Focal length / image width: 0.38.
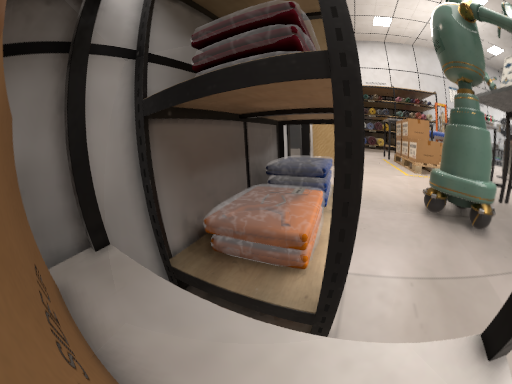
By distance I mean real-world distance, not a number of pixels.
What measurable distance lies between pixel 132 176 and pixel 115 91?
0.669 ft

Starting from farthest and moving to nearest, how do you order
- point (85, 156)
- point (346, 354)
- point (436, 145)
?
1. point (436, 145)
2. point (85, 156)
3. point (346, 354)

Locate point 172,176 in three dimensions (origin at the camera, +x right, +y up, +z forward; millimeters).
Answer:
(-233, 43, 504)

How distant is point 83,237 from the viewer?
0.904 feet

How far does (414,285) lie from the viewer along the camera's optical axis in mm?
398

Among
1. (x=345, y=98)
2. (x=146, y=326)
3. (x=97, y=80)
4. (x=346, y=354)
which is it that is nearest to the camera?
(x=346, y=354)

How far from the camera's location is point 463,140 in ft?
1.796

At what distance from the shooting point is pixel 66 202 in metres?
0.242

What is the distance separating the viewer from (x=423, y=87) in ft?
14.409

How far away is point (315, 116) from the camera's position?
3.109 ft

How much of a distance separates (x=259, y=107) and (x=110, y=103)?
0.474 metres

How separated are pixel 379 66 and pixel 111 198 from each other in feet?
26.438

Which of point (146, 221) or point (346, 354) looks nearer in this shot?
point (346, 354)

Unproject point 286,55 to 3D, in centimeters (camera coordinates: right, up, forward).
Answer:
(4.0, 17.9, 20.7)

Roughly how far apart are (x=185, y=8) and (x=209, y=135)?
0.480 m

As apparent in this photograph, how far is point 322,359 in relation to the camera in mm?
105

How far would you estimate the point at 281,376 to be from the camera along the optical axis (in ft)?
0.314

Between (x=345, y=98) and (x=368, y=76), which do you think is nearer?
(x=345, y=98)

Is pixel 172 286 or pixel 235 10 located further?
pixel 235 10

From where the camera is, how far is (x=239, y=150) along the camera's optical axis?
82.3 centimetres

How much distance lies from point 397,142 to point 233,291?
3.628 meters

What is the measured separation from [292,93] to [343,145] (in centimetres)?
27.8

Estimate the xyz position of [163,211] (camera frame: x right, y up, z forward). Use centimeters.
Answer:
(-25.1, -5.3, 48.2)
